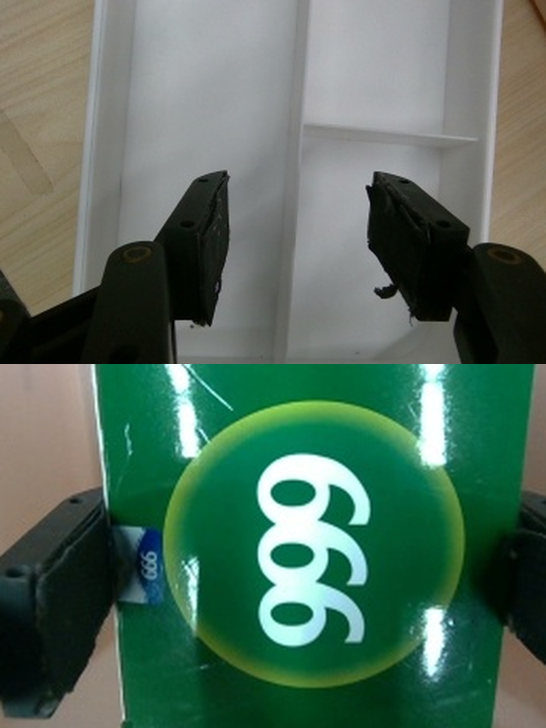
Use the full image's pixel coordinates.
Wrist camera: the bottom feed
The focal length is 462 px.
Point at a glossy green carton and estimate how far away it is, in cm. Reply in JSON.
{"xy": [312, 439], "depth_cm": 7.8}
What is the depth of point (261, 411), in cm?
7.8
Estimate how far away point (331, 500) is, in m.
0.080
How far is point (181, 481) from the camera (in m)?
0.081
